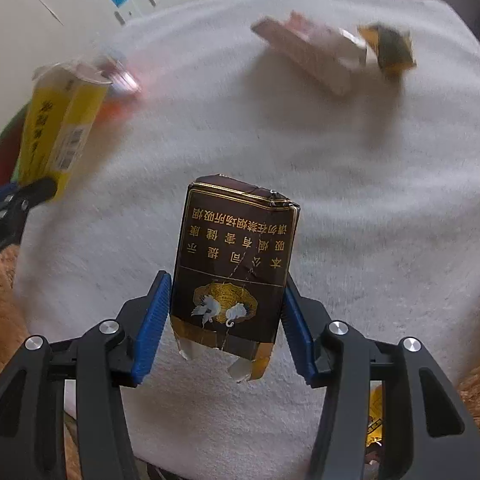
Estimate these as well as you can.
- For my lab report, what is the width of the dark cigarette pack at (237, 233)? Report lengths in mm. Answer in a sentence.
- The estimated width of the dark cigarette pack at (237, 233) is 46mm.
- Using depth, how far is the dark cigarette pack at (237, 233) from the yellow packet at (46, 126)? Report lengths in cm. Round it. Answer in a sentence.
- Taking depth into account, the dark cigarette pack at (237, 233) and the yellow packet at (46, 126) are 16cm apart.
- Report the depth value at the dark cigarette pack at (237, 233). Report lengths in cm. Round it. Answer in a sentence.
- The estimated depth of the dark cigarette pack at (237, 233) from the camera is 11cm.
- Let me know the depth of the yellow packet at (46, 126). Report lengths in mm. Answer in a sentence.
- In camera coordinates, the yellow packet at (46, 126) has a depth of 151mm.
